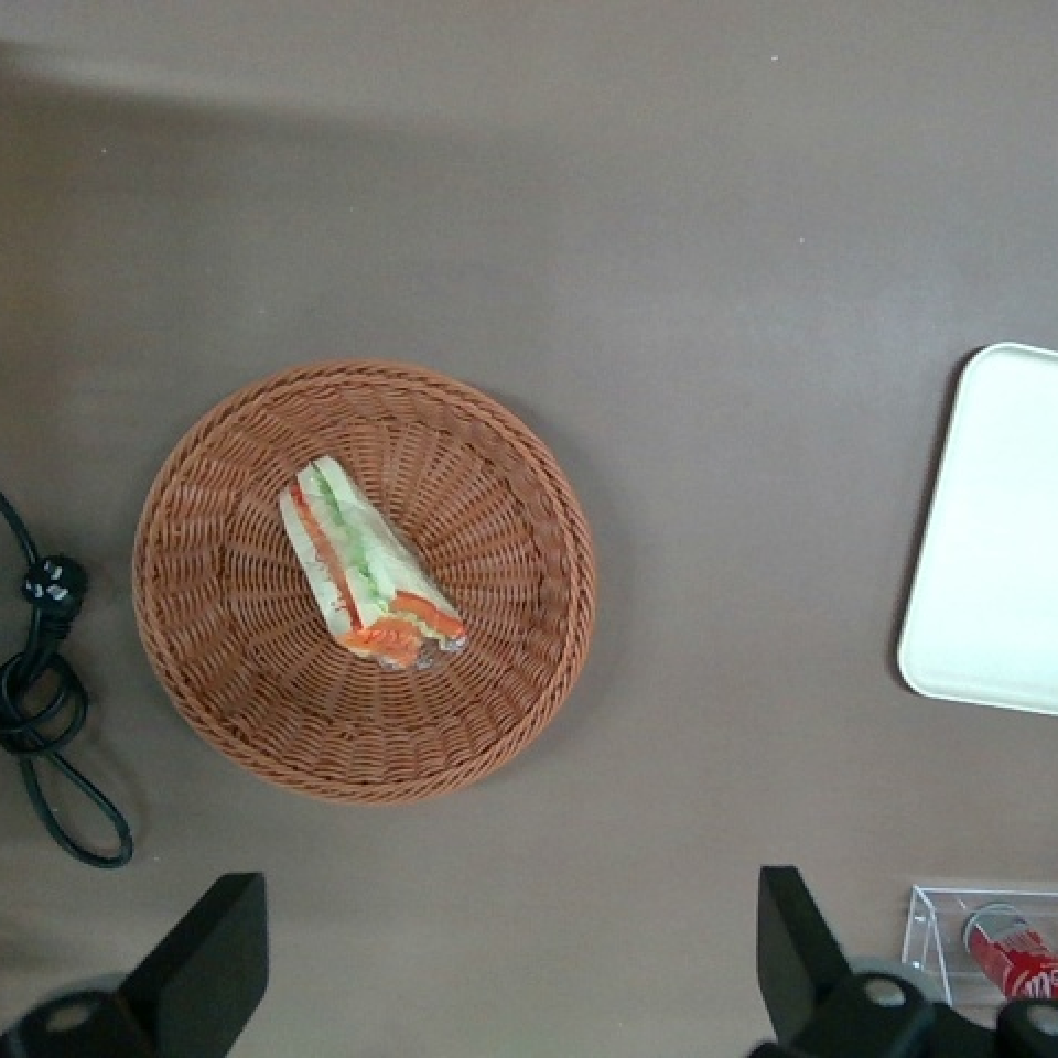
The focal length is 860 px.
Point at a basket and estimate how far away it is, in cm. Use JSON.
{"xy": [311, 717], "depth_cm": 59.0}
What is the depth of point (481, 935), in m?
0.644
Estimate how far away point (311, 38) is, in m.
0.555
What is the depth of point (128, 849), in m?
0.603
